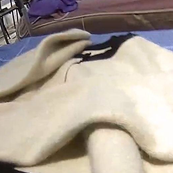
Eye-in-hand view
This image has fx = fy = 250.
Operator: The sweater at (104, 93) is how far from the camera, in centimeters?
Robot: 33.3
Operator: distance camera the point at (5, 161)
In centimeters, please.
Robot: 28.3
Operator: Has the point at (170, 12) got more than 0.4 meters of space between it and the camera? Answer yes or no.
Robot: yes
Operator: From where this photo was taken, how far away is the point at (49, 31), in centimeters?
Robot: 103.6
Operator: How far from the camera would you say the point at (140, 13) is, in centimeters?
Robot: 88.9
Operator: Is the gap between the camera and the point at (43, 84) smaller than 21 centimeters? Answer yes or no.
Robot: no
